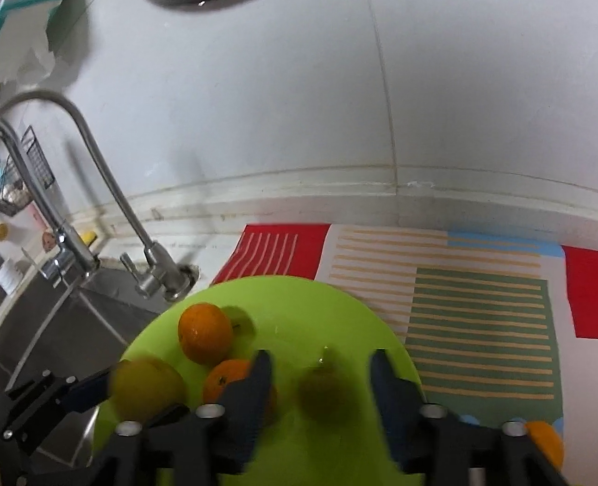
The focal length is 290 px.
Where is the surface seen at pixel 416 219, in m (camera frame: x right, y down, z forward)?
(0.096, -0.021, 0.223)

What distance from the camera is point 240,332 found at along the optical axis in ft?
0.624

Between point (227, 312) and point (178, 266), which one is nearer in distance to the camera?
point (227, 312)

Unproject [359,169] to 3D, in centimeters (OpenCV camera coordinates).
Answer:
(5.0, -6.4, 23.4)

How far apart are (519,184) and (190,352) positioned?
10.68 inches

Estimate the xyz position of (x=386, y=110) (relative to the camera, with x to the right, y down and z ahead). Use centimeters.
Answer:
(6.3, -10.2, 19.1)

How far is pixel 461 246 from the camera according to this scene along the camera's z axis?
0.648ft

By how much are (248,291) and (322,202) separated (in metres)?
0.102

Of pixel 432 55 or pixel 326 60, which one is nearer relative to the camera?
pixel 432 55

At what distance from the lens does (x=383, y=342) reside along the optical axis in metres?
0.144

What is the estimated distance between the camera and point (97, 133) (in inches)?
12.58

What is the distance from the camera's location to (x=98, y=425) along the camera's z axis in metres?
0.137

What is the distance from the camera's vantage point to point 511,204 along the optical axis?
0.177 metres

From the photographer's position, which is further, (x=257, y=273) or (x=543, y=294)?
(x=257, y=273)

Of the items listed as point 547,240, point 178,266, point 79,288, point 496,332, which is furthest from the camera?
point 79,288

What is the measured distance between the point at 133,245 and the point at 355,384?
39.7 centimetres

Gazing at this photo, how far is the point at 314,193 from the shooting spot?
9.92 inches

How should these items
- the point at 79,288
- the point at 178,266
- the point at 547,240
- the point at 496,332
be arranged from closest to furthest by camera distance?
the point at 496,332 < the point at 547,240 < the point at 178,266 < the point at 79,288

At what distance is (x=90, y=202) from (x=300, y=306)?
0.506m

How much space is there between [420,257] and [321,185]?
0.347ft

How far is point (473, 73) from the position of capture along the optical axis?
144 millimetres

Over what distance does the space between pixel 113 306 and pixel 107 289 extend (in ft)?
0.181

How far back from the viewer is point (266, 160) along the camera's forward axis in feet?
0.864
